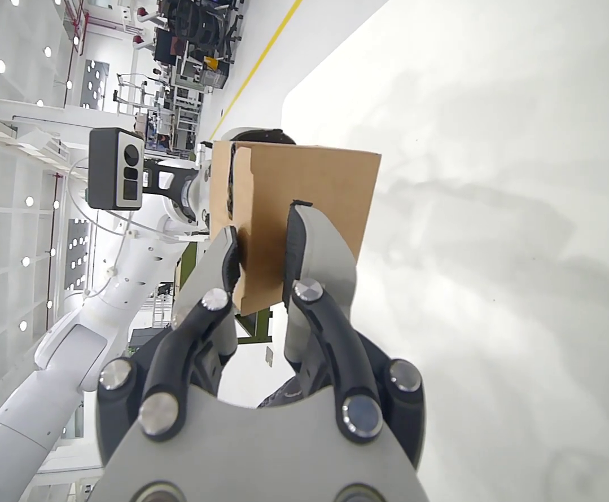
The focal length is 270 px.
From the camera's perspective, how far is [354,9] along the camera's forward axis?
1.358 meters

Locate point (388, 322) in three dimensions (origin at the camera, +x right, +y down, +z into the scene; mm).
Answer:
(103, 91, 359)

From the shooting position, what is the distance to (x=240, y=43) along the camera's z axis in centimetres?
324.7

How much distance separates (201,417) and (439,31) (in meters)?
0.389

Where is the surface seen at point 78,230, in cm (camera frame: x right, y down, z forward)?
(-477.3, -39.0, 507.5)

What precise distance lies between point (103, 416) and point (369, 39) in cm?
48.2

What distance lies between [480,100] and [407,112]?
86 mm

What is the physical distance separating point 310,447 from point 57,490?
22.016 feet

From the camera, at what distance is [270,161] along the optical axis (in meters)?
0.122

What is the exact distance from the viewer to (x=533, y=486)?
0.221 m

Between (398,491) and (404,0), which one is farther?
(404,0)

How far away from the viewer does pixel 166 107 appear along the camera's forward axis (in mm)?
4406

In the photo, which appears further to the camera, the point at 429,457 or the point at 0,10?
the point at 0,10

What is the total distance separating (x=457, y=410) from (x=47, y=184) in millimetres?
6869

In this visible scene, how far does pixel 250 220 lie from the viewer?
12.3 centimetres

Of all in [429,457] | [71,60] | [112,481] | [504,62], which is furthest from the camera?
[71,60]

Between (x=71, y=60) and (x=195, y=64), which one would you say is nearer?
(x=195, y=64)

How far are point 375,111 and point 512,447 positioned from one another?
38.6cm

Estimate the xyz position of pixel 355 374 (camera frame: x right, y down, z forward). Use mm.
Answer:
(12, 30, 68)

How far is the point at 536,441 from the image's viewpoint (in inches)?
8.74

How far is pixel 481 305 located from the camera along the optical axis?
26.2 centimetres

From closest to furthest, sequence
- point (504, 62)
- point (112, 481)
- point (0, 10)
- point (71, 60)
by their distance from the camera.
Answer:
point (112, 481) < point (504, 62) < point (0, 10) < point (71, 60)

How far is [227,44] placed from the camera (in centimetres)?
335.7
